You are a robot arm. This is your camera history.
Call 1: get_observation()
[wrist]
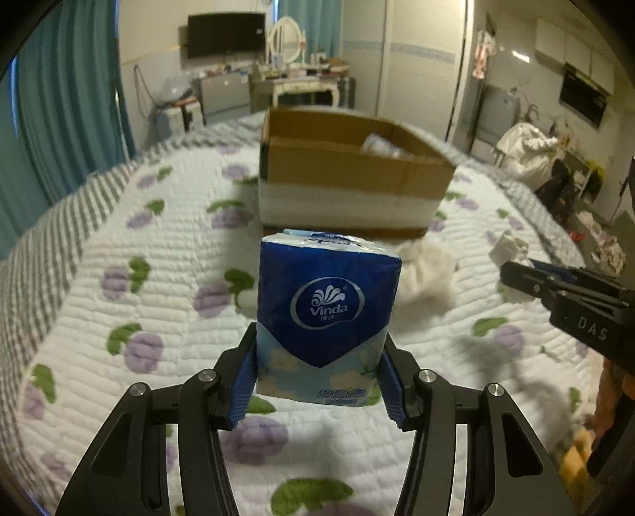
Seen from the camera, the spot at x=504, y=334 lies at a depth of 175mm.
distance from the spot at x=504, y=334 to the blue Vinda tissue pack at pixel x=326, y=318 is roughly 204mm
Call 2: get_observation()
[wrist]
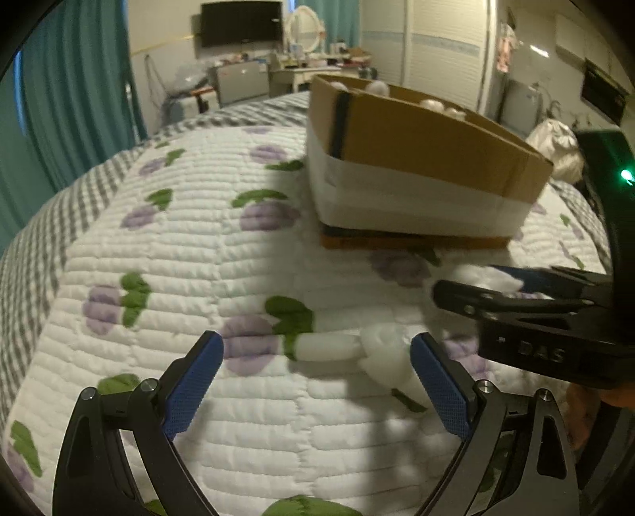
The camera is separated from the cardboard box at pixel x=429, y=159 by 123mm.
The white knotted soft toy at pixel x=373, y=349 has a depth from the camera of 122mm.
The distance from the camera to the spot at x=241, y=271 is 171mm.
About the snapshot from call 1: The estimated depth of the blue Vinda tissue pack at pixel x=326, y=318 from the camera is 82mm.
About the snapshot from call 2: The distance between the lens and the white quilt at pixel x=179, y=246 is 178mm.
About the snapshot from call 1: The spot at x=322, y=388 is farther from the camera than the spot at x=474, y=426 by 33mm.
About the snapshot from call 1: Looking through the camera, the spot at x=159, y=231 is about 260mm away.
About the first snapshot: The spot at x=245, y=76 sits 1395mm from the camera.
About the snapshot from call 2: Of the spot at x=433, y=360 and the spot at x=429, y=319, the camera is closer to the spot at x=433, y=360.
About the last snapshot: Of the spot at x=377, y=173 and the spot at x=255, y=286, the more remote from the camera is the spot at x=255, y=286.
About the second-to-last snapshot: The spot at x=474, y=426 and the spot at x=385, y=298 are 58mm apart.
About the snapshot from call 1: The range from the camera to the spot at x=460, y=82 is 1363mm.
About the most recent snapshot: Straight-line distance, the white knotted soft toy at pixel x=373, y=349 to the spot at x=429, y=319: 52mm.
